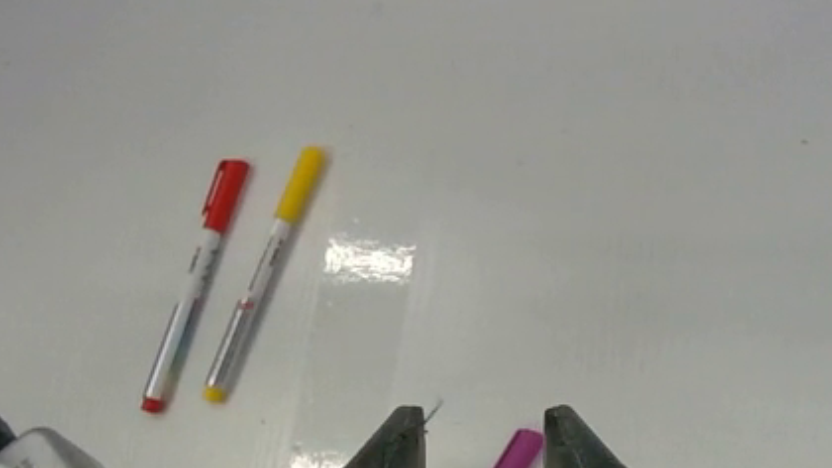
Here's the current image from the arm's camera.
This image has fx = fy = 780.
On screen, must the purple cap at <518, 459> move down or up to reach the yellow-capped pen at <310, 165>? Up
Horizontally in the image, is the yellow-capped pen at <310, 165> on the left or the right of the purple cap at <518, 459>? Left
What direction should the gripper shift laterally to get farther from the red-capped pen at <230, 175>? Right
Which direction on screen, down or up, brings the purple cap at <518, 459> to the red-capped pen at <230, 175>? Up
